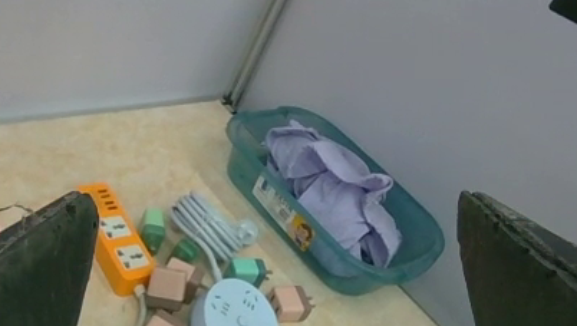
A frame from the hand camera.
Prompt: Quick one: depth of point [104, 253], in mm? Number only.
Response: 740

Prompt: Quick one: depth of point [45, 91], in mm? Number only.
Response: 920

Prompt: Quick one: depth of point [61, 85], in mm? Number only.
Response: 935

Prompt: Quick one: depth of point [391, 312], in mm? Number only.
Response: 922

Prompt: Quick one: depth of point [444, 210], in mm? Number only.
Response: 1007

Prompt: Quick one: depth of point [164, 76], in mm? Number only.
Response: 1083

